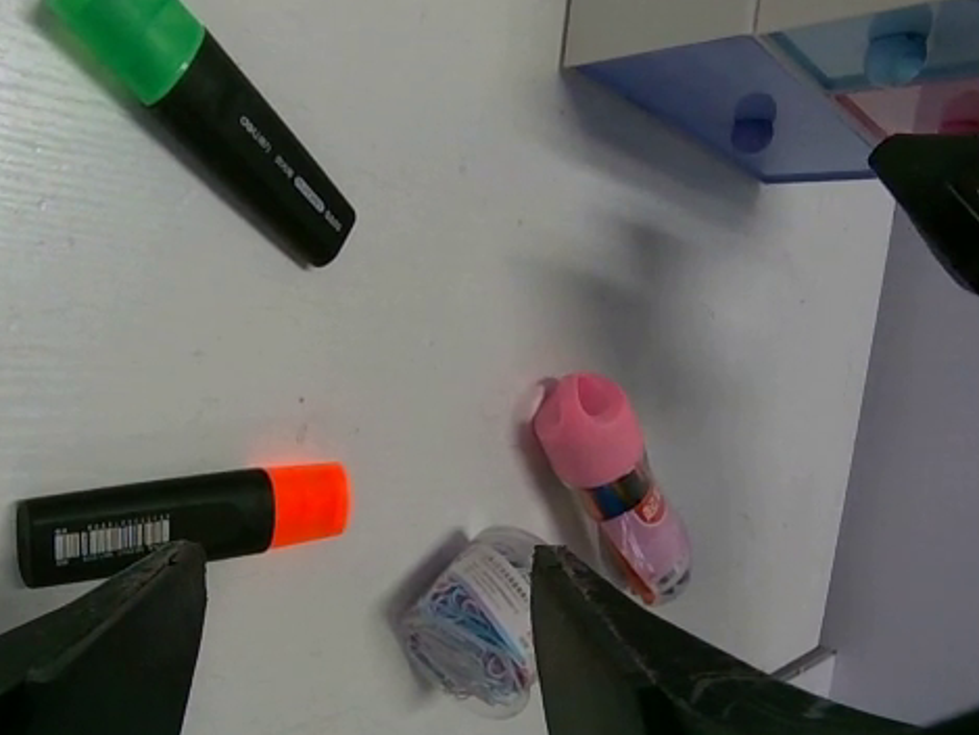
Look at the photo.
Q: State whether the orange-capped highlighter at (x=72, y=535) appears left or right of the gripper.
A: left
Q: State whether the pink oblong gadget at (x=587, y=429) appears left or right of the gripper.
A: right
Q: Depth reading at the orange-capped highlighter at (x=72, y=535) (inches)?
A: approximately 8.5 inches
Q: how much further forward from the gripper tips to the pink oblong gadget at (x=587, y=429)
Report lengths in inches.
A: approximately 6.2 inches
